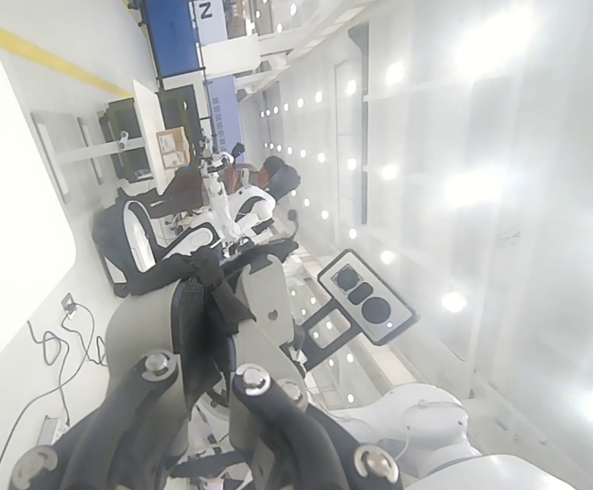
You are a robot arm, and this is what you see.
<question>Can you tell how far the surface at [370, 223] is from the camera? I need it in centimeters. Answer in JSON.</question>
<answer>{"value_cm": 691.6}</answer>
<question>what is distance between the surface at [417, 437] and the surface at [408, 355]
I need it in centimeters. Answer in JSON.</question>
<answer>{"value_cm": 622.9}</answer>
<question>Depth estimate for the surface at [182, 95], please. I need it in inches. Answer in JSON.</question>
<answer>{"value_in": 119.0}</answer>
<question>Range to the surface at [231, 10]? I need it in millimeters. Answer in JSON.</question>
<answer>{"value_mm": 6512}</answer>
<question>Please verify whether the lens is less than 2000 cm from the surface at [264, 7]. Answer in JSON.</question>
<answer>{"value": true}</answer>
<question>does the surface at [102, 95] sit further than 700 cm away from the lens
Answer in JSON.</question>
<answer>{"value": false}</answer>
